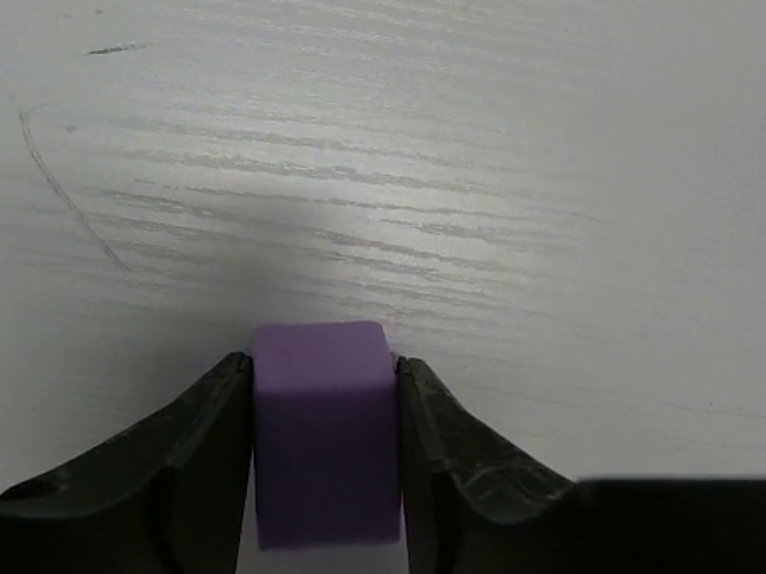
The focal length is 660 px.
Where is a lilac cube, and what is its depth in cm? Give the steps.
Position in the image: (326, 467)
Edges: (323, 325), (328, 544)
Size in the image = sqrt((328 - 323)^2 + (544 - 325)^2) = 219 px
True size: about 4.7 cm
Distance = focal length * true size / size in the image = 660 * 4.7 / 219 = 14.2 cm
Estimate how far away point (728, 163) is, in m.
0.161
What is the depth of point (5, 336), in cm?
14.4
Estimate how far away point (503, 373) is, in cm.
15.8
